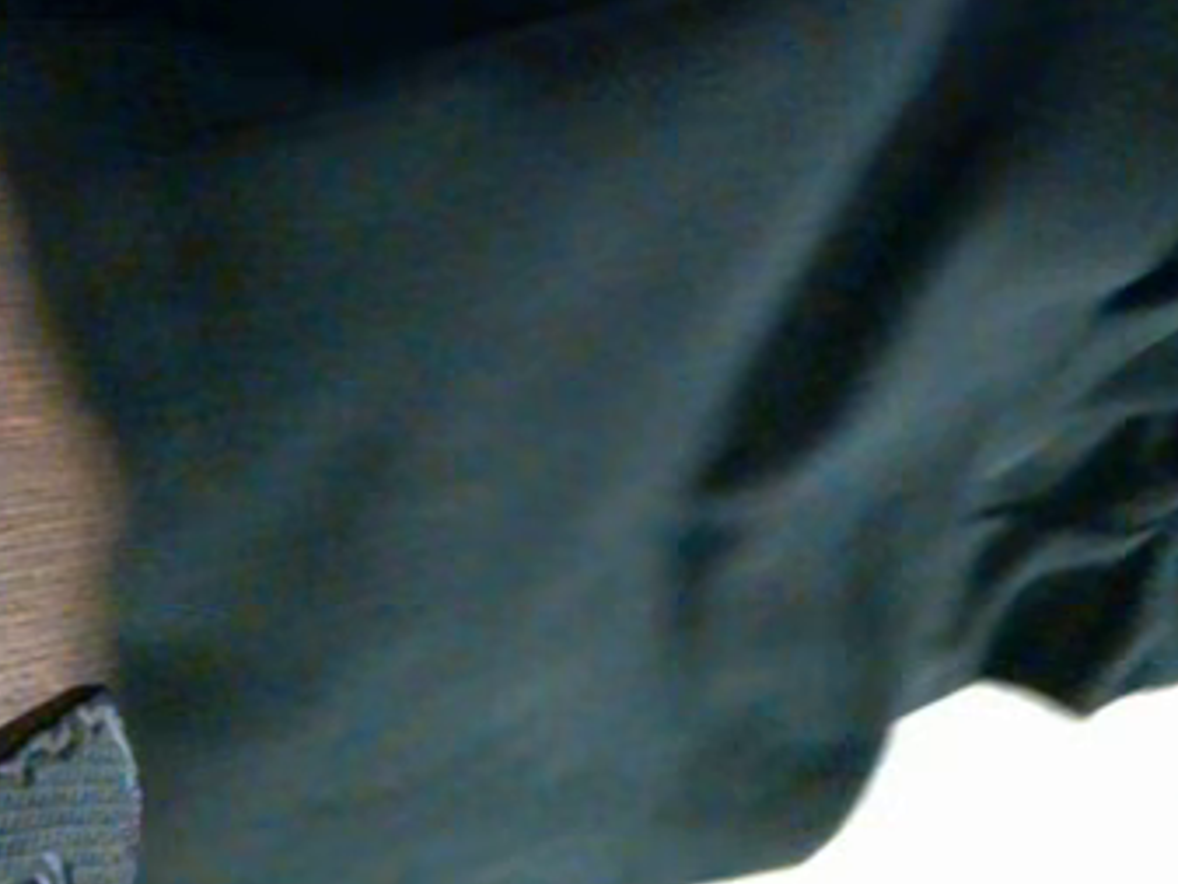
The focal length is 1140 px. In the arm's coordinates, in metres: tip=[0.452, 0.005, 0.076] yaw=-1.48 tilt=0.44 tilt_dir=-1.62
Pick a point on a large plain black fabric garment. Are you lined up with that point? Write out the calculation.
Large plain black fabric garment: pixel (837, 176)
Spot straight below the gripper: (428, 316)
Gap right in the image ≈ 0.066 m
Gap up in the image ≈ 0.011 m
Image right, in the arm's axes = (cos(yaw), sin(yaw)) = (cos(-1.48), sin(-1.48)) = (0.091, -0.996)
Image up, in the arm's axes = (-sin(yaw), cos(yaw)) = (0.996, 0.091)
Move = gap right × image right + gap up × image up = 0.066 × (0.091, -0.996) + 0.011 × (0.996, 0.091) = (0.017, -0.065) m
Goal = tip + move = (0.452, 0.005) + (0.017, -0.065) = (0.469, -0.060) m
Distance to move = √(0.017² + (-0.065)²) = 0.067 m
Lined up (within 0.02 m)? 0.067 ≥ 0.02, so no
